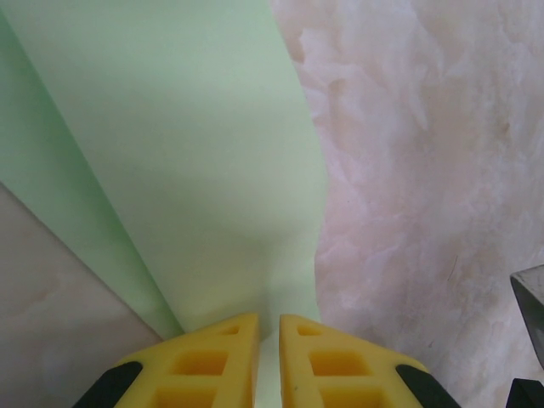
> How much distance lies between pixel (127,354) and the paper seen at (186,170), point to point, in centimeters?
About 4.5 centimeters.
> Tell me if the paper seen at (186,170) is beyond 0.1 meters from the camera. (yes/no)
No.
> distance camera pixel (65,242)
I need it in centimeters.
About 6.8 centimeters.
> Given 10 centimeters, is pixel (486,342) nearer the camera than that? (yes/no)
No.
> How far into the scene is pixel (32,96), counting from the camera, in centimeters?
About 6.2 centimeters.
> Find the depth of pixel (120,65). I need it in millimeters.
About 68 millimeters.
